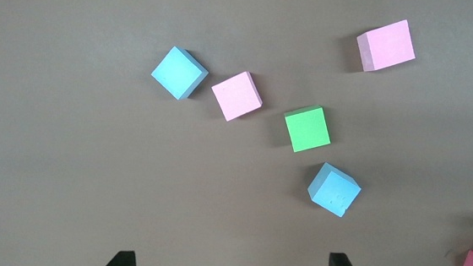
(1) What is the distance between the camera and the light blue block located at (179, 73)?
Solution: 520 mm from the camera.
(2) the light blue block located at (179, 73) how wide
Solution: That'd be about 65 mm.
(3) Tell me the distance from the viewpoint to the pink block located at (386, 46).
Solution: The camera is 495 mm from the pink block located at (386, 46).
